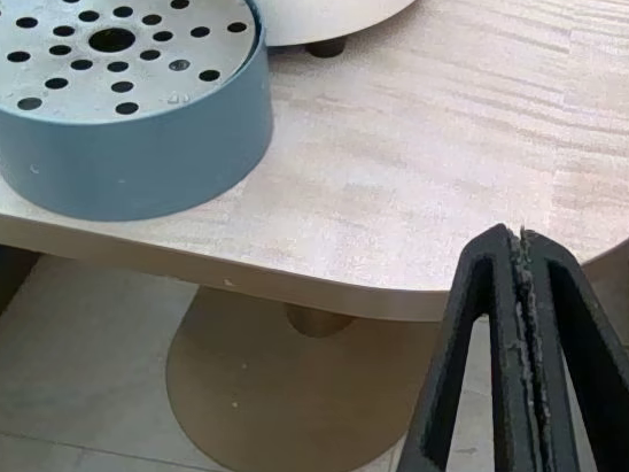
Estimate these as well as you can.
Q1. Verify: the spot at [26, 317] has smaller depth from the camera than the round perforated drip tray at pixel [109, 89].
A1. no

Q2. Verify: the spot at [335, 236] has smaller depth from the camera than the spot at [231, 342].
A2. yes

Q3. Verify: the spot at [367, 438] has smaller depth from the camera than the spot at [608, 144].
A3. no

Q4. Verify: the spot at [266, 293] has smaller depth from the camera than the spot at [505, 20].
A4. yes

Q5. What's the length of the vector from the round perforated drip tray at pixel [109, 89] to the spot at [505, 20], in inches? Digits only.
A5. 8.9

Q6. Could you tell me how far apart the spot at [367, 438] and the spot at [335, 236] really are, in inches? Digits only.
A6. 29.5

